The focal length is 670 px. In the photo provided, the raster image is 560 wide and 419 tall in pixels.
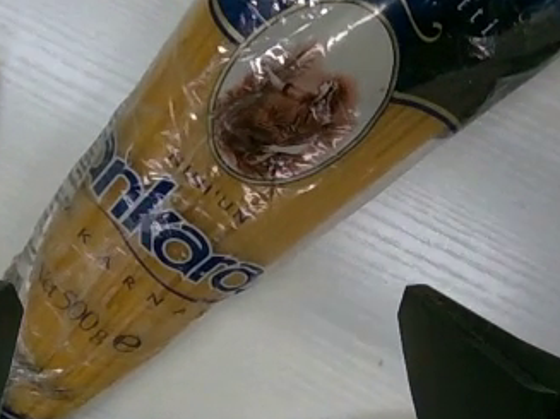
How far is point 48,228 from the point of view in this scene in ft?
0.684

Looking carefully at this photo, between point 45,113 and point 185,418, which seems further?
point 185,418

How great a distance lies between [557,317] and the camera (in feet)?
0.734

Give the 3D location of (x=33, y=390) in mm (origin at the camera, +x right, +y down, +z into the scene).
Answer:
(-87, 64, 230)

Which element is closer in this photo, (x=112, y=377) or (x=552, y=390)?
(x=552, y=390)

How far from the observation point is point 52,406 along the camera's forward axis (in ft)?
0.770

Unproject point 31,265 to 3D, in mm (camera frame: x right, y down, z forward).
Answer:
(-81, 18, 213)

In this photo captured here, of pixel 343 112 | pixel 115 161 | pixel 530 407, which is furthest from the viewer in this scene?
pixel 115 161

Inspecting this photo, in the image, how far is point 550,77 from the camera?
189 mm

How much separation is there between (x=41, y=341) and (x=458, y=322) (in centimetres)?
15.2

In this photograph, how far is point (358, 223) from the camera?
0.220 m

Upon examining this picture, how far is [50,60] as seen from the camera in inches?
8.30

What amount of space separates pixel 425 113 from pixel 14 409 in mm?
175

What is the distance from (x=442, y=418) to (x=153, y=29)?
0.139m

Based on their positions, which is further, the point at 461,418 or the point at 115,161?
the point at 115,161

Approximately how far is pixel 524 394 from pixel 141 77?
0.458 ft

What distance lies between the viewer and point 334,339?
9.56 inches

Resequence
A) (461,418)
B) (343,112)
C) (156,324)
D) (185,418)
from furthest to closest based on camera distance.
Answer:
(185,418)
(156,324)
(343,112)
(461,418)

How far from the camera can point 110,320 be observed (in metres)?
0.211

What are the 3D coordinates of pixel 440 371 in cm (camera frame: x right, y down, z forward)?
(2.9, 2.9, 12.3)

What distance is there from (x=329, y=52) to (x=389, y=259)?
0.085m

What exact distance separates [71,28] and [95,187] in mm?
52

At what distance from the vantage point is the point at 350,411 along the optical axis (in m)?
0.257
